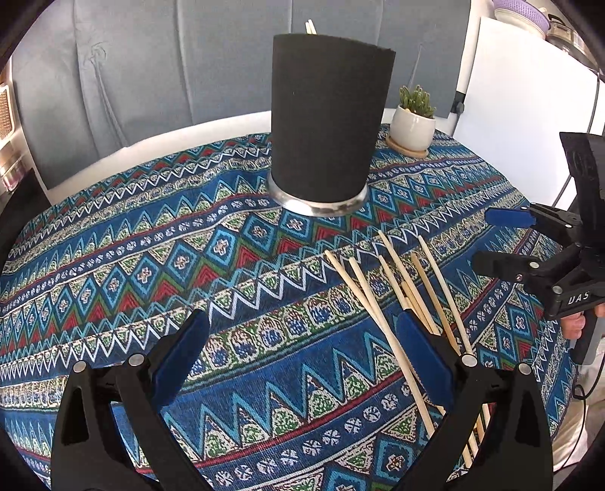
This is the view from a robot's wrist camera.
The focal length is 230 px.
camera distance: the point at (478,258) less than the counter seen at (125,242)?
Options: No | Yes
Yes
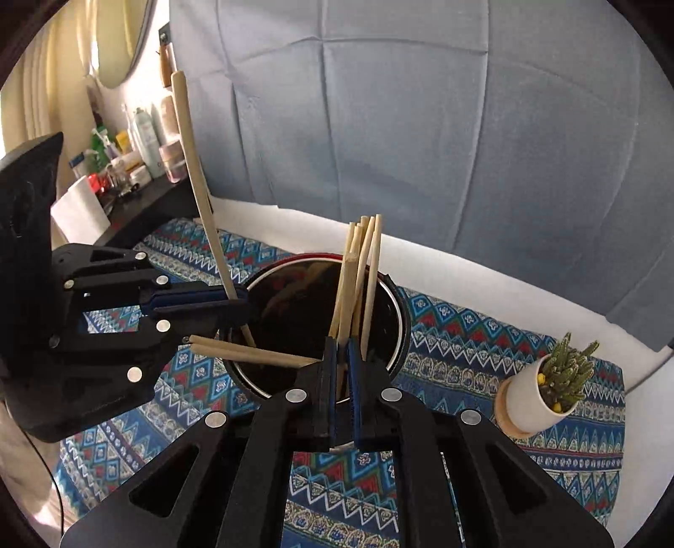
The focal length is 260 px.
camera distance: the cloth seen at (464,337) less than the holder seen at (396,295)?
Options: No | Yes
No
